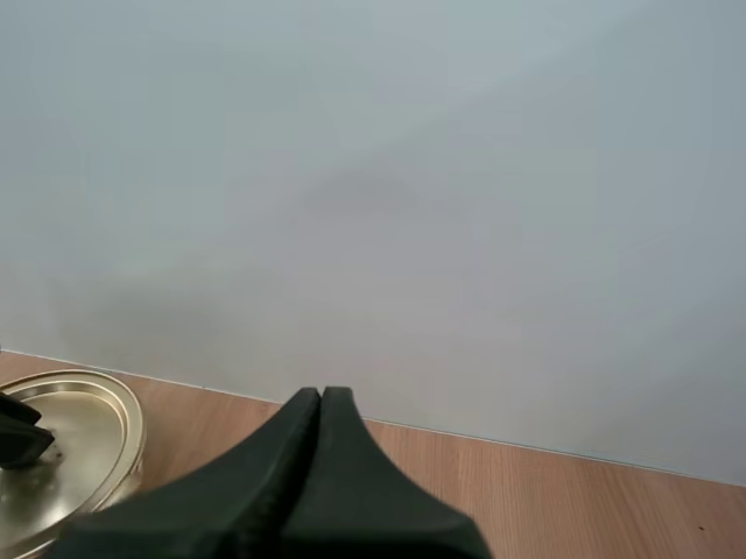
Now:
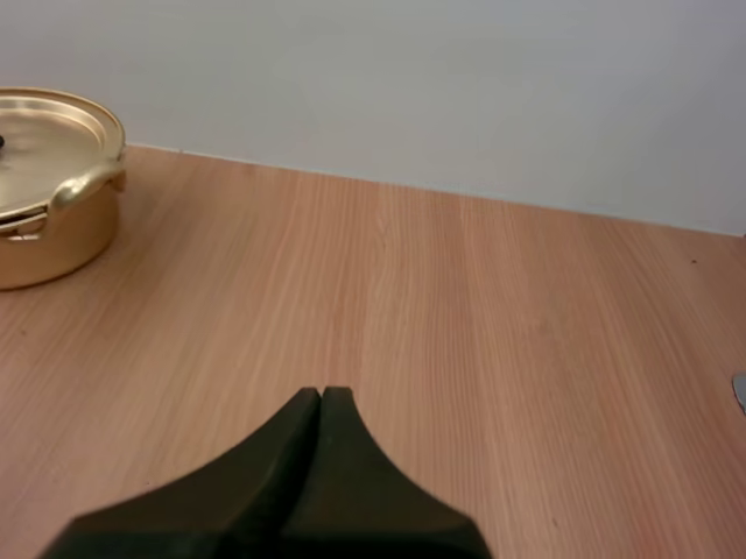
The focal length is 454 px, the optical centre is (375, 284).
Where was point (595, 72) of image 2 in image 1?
[581, 358]
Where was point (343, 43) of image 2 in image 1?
[347, 327]
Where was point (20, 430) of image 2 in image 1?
out of view
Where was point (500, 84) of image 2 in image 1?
[492, 361]
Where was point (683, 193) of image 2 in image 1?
[684, 447]
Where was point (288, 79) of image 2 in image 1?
[299, 347]
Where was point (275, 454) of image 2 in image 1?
on the gripper
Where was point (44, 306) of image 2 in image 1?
out of view
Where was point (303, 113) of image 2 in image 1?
[312, 369]
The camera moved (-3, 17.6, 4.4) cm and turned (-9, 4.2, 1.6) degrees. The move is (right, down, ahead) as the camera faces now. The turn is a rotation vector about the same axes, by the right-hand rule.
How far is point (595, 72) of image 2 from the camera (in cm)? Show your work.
In image 1: (581, 358)
Lens distortion: small
With the camera's turn undone = (581, 358) rotated by (9, -4.2, -1.6) degrees = (541, 280)
Shift in y = 280 − 72 = 208 px
Pixels from centre = 280 − 284 = -4 px
Depth = (focal length × move down − pixels from centre × move ahead) ÷ shift = (454 × 17.6 − (-4) × 4.4) ÷ 208 = (7990.4 − (-17.6)) ÷ 208 = 8008 ÷ 208 = 38.5 cm
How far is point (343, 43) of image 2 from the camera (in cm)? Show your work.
In image 1: (347, 327)
Lens distortion: small
With the camera's turn undone = (347, 327) rotated by (9, -4.2, -1.6) degrees = (314, 257)
Shift in y = 257 − 43 = 214 px
Pixels from centre = 257 − 284 = -27 px
Depth = (focal length × move down − pixels from centre × move ahead) ÷ shift = (454 × 17.6 − (-27) × 4.4) ÷ 214 = (7990.4 − (-118.8)) ÷ 214 = 8109.2 ÷ 214 = 37.9 cm
